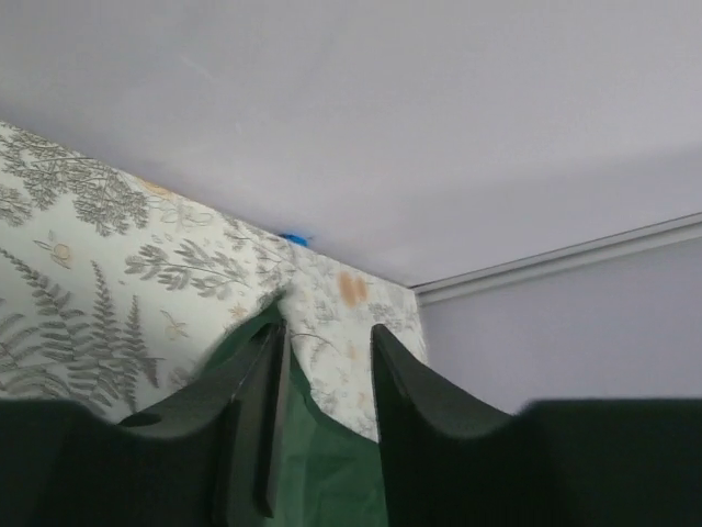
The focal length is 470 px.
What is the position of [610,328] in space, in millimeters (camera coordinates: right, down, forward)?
(359, 91, 663)

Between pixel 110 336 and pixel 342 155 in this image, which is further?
pixel 342 155

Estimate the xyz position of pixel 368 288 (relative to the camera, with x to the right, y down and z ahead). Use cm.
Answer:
(1.8, 2.8, 54.1)

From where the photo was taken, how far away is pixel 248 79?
0.217 m

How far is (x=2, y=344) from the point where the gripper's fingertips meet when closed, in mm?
130

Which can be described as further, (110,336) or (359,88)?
(359,88)

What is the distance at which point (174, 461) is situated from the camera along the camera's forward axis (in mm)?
53

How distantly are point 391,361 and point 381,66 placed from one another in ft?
0.542

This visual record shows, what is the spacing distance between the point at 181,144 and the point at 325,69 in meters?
0.092

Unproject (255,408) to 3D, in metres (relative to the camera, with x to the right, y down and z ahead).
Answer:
(-0.021, 0.032, 0.103)

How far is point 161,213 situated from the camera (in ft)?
0.899

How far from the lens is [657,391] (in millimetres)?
630

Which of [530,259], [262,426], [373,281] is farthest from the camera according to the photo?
[530,259]

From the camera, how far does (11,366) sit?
0.578 ft

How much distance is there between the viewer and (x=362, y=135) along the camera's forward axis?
0.287 m

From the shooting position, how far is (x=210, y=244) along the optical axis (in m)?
0.307

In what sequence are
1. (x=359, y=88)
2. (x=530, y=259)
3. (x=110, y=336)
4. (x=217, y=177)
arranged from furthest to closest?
(x=530, y=259)
(x=217, y=177)
(x=359, y=88)
(x=110, y=336)

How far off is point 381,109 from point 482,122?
2.93 inches

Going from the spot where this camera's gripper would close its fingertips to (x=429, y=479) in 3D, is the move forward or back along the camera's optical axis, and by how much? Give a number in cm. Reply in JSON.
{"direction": "back", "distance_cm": 7.7}

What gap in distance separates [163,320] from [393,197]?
210 millimetres

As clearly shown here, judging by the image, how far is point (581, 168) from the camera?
413mm

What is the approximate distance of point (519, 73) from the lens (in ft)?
0.842

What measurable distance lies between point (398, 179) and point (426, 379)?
27.9 cm

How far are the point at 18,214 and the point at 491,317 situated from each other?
2.142 feet

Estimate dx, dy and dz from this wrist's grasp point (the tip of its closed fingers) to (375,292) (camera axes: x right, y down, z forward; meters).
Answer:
(0.037, 0.014, 0.412)

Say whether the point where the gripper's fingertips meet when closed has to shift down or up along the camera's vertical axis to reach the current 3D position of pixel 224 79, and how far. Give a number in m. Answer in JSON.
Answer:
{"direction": "up", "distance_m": 0.104}

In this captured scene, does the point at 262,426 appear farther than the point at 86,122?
No
